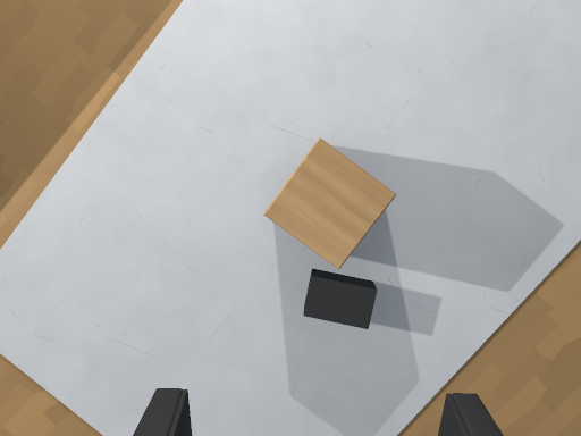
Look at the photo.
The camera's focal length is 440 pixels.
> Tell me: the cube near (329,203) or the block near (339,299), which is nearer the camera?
The cube
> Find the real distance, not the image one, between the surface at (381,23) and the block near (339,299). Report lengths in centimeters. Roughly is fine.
20 cm
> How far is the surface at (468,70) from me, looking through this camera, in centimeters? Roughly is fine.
31 cm
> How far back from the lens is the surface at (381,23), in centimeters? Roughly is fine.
31 cm
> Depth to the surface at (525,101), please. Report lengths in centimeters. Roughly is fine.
31 cm
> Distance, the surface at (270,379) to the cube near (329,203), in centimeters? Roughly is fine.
16 cm
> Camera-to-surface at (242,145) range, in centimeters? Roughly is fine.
33 cm
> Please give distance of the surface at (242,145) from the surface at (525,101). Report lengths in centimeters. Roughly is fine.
21 cm
